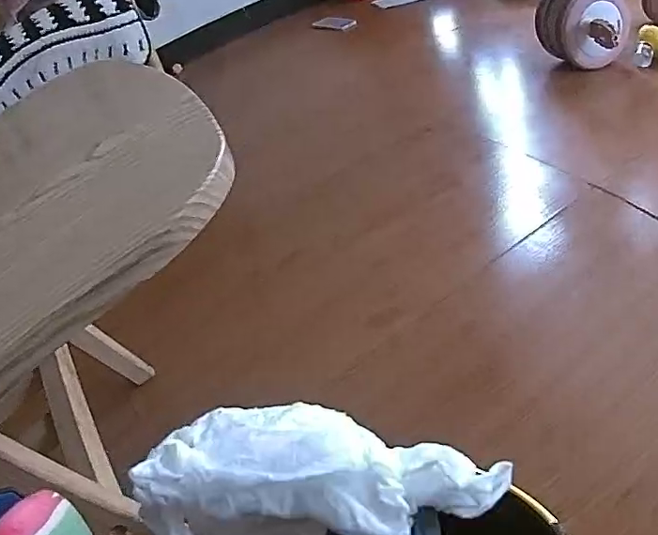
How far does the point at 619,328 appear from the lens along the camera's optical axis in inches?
27.10

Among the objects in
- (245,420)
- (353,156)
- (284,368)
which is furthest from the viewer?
(353,156)

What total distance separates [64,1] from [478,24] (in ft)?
3.85

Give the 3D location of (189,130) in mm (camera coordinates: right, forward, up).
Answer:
(-86, 345, 87)

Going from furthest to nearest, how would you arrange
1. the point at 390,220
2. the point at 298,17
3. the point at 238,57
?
the point at 298,17 > the point at 238,57 > the point at 390,220

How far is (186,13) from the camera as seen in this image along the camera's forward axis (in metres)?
1.96

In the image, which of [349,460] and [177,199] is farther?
[177,199]

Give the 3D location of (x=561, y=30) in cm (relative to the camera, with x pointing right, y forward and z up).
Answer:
(50.8, 117.5, 57.2)

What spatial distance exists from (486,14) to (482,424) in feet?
4.99

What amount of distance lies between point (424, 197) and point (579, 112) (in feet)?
1.43

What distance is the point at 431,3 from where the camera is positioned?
75.37 inches

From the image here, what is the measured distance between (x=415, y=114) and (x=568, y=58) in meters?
0.40

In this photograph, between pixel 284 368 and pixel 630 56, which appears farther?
pixel 630 56

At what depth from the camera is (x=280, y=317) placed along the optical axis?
86.6 centimetres

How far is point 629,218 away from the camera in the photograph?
84.3 centimetres

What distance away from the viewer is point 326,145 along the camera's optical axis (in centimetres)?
123.9

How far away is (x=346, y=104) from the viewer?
137.0 cm

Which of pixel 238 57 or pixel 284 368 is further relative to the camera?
pixel 238 57

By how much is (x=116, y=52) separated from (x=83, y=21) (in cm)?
10.8

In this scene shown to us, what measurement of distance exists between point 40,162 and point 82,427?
0.25 metres

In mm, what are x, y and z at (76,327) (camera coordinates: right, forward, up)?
(-119, 252, -23)

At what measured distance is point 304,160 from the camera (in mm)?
1208

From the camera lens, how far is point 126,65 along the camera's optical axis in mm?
537
